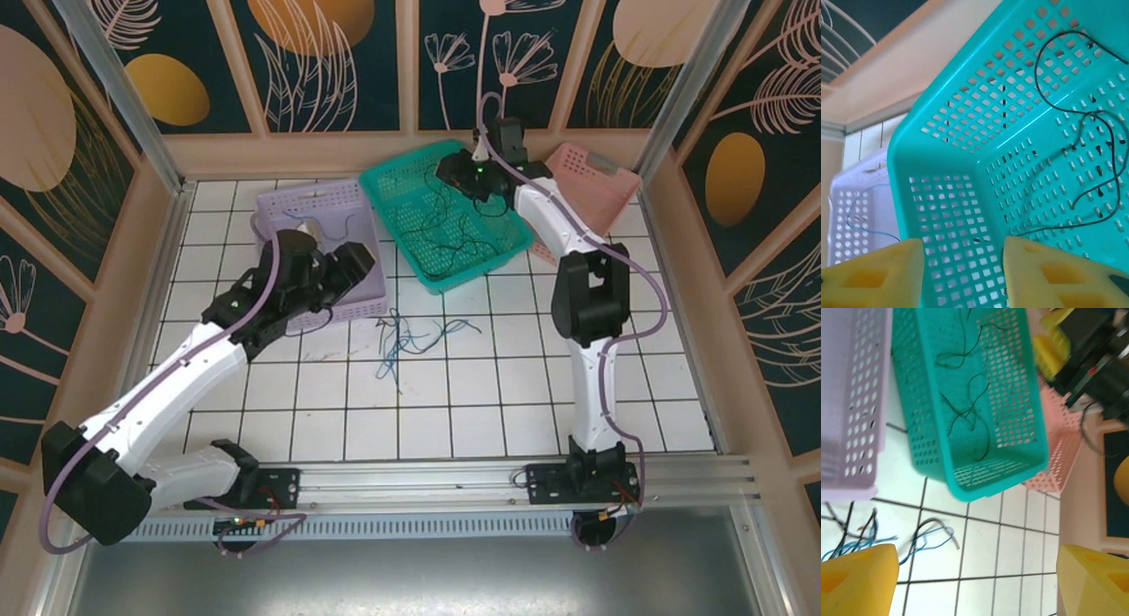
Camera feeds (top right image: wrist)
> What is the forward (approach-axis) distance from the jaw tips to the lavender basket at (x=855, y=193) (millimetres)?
Close to 325 millimetres.
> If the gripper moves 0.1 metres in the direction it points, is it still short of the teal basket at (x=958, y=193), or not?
Yes.
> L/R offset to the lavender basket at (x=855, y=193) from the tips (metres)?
That's 0.195 metres to the left.
